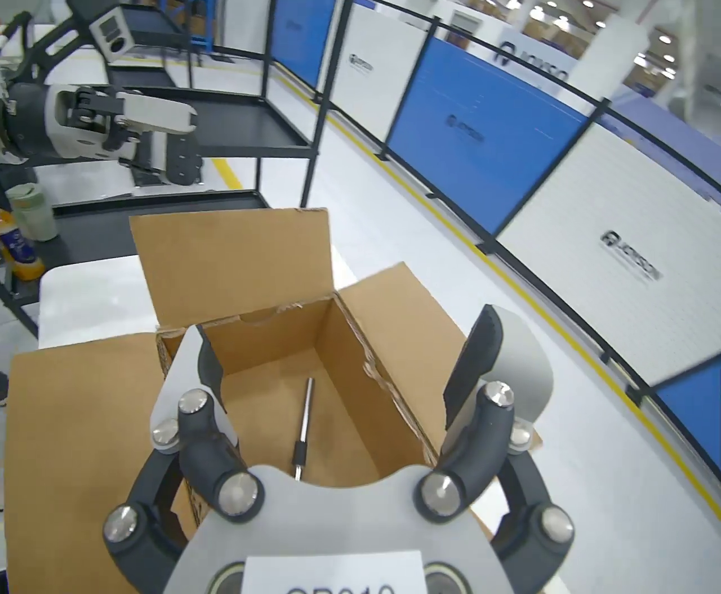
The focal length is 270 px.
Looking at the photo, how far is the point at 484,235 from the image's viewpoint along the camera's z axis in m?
2.254

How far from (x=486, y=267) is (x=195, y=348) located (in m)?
2.236

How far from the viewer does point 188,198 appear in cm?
90.4

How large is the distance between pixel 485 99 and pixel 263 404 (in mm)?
2512

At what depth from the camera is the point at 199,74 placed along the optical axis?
2.417 m

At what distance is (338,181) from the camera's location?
2125 mm

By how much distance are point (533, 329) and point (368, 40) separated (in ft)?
9.881

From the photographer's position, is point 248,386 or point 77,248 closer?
point 248,386

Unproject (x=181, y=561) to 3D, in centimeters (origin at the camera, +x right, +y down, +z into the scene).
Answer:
(-3.4, 5.1, 5.1)

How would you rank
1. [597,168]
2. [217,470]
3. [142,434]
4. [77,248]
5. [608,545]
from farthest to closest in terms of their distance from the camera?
[597,168] → [608,545] → [77,248] → [142,434] → [217,470]

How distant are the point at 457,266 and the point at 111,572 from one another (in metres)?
2.026

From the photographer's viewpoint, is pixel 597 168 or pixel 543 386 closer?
pixel 543 386

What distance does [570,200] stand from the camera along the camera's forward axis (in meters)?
1.754

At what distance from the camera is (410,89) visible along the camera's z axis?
2.338 meters

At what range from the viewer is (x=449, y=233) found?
86.26 inches

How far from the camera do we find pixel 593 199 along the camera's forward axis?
1.647 metres

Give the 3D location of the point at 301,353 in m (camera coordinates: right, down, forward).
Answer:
(-0.092, 0.099, 0.492)

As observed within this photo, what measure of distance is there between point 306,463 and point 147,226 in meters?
0.363

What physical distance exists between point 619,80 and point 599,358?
5.786 feet

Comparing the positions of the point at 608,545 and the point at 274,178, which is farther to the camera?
the point at 274,178

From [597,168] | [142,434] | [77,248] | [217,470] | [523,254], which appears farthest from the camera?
[523,254]

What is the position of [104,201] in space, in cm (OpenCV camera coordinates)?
(-71.4, -28.8, 75.0)

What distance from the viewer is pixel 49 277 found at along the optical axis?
0.433m
